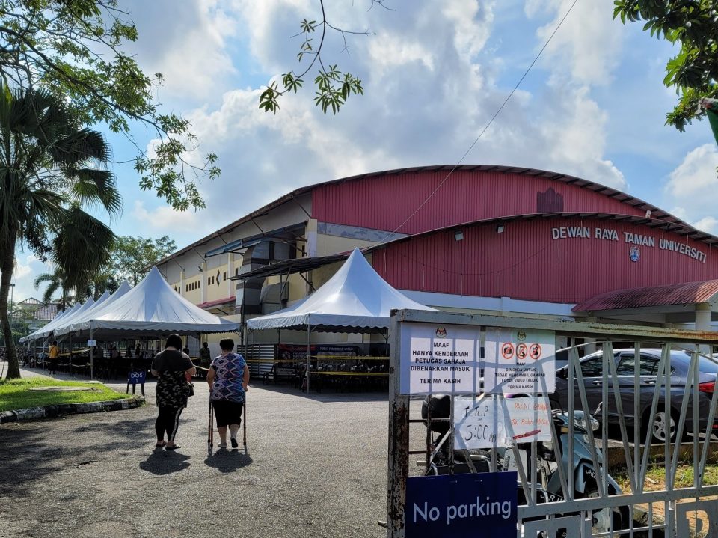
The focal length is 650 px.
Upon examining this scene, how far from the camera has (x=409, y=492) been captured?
3.05 metres

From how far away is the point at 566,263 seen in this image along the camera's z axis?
96.4 ft

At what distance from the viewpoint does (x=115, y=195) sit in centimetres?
1867

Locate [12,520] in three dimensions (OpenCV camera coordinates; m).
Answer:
(-2.86, 2.07, 5.36)

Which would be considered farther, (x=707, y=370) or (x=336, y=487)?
(x=707, y=370)

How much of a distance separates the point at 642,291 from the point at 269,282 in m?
16.7

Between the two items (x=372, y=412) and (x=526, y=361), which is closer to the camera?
(x=526, y=361)

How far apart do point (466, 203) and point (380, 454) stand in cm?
2516

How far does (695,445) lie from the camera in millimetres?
4223

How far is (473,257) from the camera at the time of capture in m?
27.4

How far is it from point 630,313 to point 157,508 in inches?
1014

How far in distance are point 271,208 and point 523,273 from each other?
11869 mm

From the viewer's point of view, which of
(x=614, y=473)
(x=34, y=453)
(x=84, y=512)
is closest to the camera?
(x=84, y=512)

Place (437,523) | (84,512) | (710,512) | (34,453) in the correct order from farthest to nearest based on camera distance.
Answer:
(34,453) > (84,512) > (710,512) > (437,523)

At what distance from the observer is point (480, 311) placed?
2767 cm

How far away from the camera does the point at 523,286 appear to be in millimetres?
28562

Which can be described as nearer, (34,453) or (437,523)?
(437,523)

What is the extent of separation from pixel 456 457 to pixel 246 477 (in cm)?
319

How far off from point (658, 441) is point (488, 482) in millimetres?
8229

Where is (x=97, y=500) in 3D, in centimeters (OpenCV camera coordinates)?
(-243, 215, 604)

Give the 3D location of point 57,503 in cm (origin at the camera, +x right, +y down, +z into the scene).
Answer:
(-274, 213, 590)

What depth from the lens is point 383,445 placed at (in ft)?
29.9

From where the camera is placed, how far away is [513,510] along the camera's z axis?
334 cm
